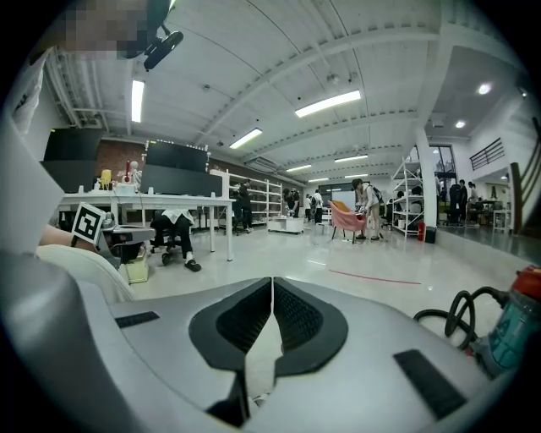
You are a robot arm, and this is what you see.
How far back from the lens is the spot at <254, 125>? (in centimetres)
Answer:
roughly 300.7 centimetres
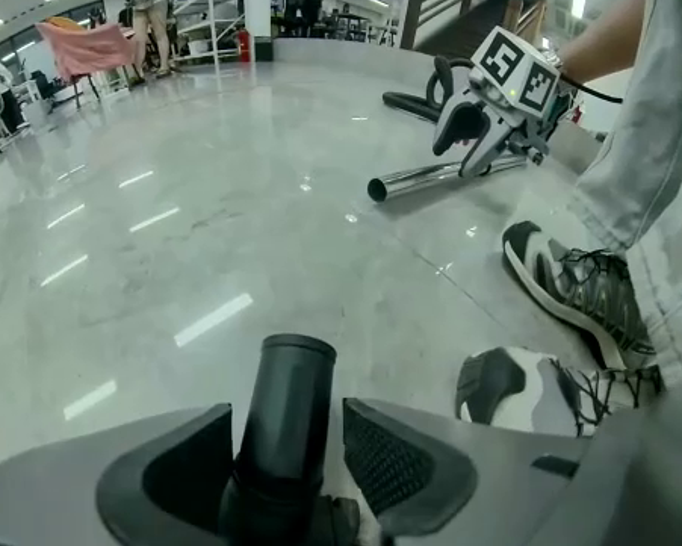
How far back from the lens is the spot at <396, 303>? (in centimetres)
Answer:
roughly 20.9 centimetres
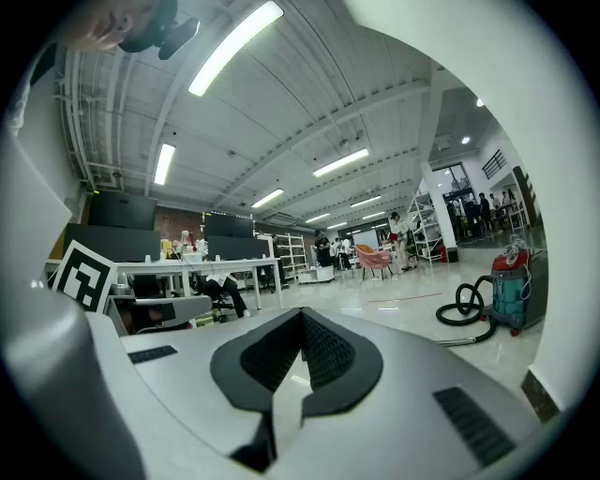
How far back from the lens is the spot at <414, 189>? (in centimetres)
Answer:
roughly 448.6 centimetres
